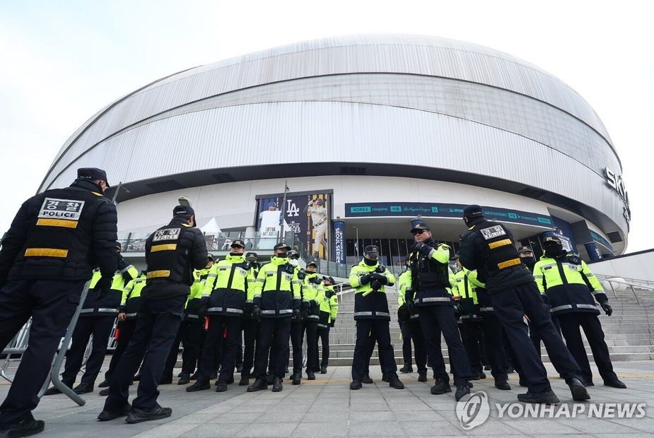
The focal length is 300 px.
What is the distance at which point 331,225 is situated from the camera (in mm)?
26219

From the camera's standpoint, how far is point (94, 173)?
3.32m

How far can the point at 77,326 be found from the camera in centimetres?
508

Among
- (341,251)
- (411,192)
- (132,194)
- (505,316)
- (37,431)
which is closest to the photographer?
(37,431)

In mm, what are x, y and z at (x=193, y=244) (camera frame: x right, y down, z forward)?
(-1559, 301, 3557)

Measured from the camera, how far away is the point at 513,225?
2906 cm

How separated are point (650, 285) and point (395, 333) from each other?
67.7 ft

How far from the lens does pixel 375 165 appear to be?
95.9 feet

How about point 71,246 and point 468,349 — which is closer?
point 71,246

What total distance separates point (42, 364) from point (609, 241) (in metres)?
55.6

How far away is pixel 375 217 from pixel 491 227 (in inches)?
924

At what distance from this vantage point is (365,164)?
28969mm

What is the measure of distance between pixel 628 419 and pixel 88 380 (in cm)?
668

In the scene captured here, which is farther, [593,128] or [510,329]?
[593,128]

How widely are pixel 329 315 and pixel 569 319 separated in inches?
189

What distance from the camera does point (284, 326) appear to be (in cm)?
500

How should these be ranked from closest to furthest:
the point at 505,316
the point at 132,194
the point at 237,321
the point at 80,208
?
the point at 80,208 → the point at 505,316 → the point at 237,321 → the point at 132,194

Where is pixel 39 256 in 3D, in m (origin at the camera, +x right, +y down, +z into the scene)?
(-2.59, 0.33, 2.75)

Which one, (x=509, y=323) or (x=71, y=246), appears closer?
(x=71, y=246)

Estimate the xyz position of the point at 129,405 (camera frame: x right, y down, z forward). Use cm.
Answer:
(-205, 194, 316)

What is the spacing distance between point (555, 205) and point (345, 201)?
24076 millimetres

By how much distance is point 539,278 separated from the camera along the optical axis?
17.0ft

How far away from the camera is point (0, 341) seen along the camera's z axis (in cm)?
259
